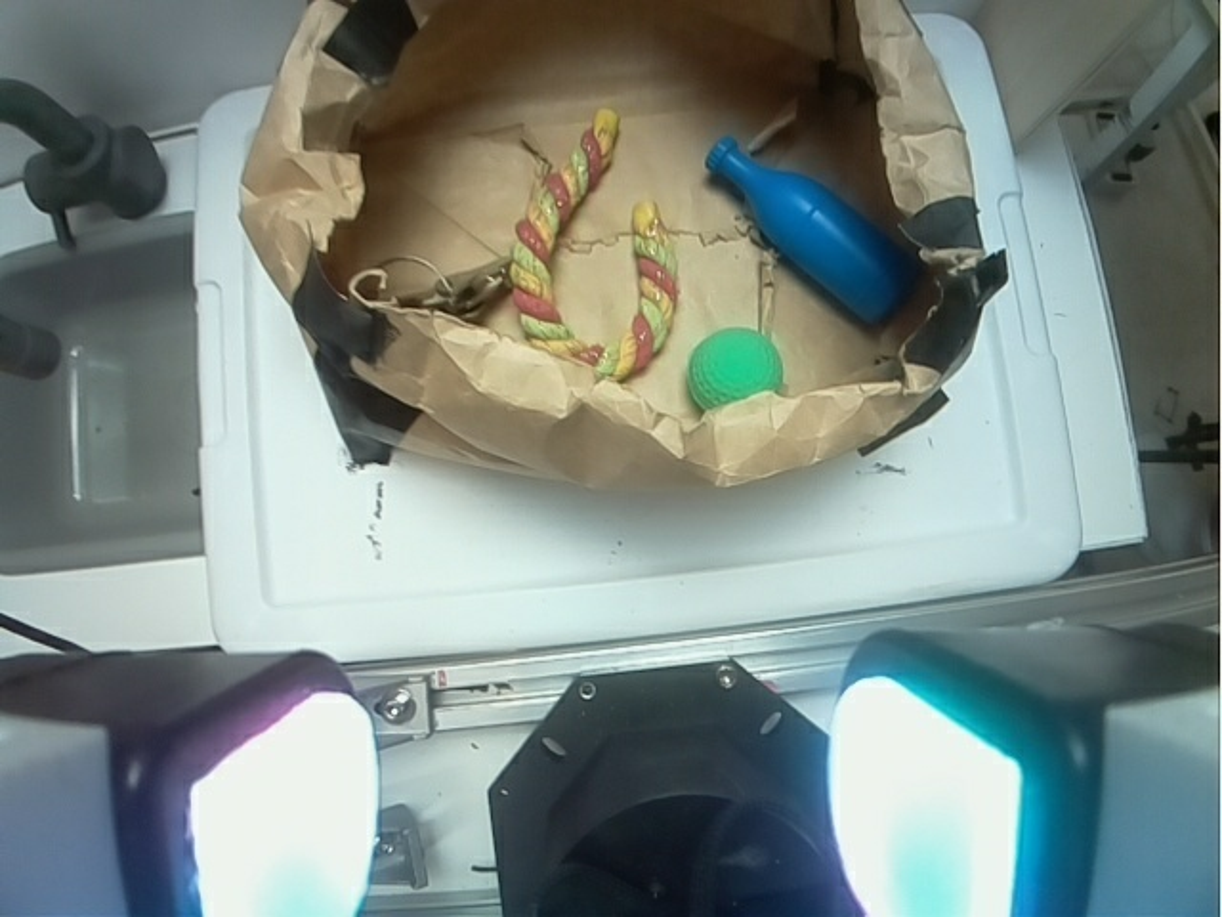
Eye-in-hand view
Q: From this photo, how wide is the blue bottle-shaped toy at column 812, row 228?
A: 33 millimeters
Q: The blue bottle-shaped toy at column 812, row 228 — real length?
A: 109 millimeters
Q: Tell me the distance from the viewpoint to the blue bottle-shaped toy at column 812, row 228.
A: 275 millimeters
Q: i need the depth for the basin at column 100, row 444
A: 315 millimeters
